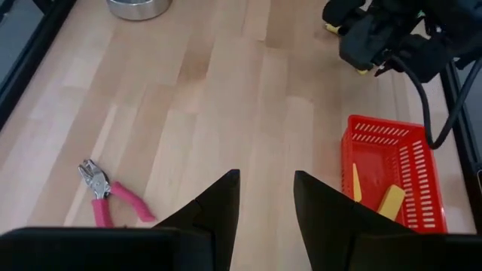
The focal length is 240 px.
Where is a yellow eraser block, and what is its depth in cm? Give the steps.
Location: (390, 205)
Edges: (383, 198), (401, 206)
Apparent size = sqrt((401 - 383)**2 + (206 - 198)**2) = 20 px
True size ~ 2.7 cm
Distance = focal length * true size / apparent size = 240 * 2.7 / 20 = 32.4 cm
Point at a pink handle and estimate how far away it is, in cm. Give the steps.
Location: (119, 190)
Edges: (113, 183), (153, 220)
Apparent size = sqrt((153 - 113)**2 + (220 - 183)**2) = 54 px
True size ~ 7.6 cm
Distance = focal length * true size / apparent size = 240 * 7.6 / 54 = 33.8 cm
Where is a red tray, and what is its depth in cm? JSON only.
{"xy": [384, 145], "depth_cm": 38.6}
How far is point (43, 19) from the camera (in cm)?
45.5
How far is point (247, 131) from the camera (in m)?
0.39
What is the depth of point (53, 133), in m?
0.38
